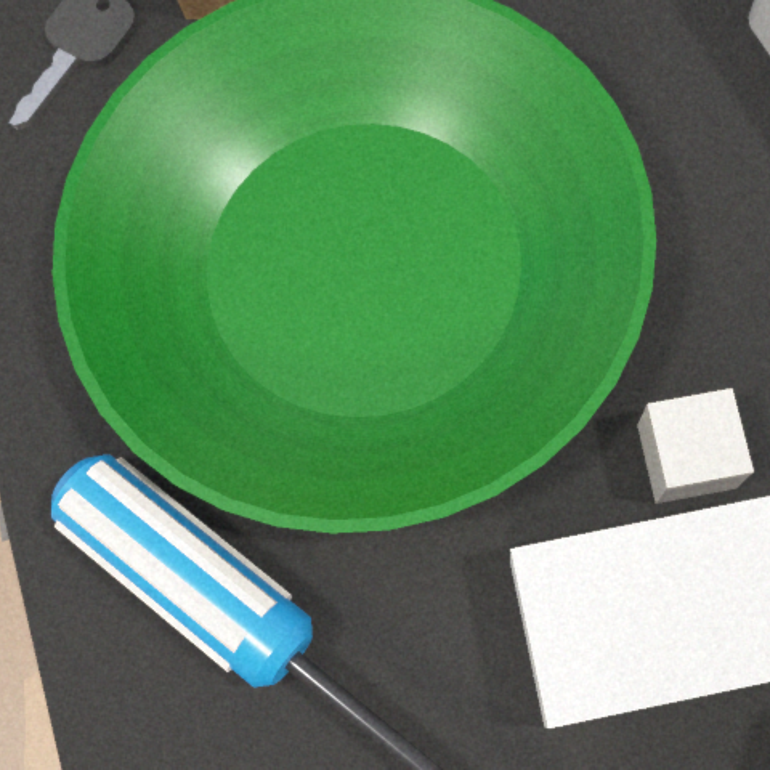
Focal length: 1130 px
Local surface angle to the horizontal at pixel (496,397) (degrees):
32°
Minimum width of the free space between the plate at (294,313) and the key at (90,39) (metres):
0.032m
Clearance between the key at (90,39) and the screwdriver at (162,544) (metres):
0.101m
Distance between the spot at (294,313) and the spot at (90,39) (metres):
0.103m
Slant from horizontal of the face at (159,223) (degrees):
37°
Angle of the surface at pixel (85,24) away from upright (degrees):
90°
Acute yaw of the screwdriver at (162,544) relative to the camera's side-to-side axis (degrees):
39°
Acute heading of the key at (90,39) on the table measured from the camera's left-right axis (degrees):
58°
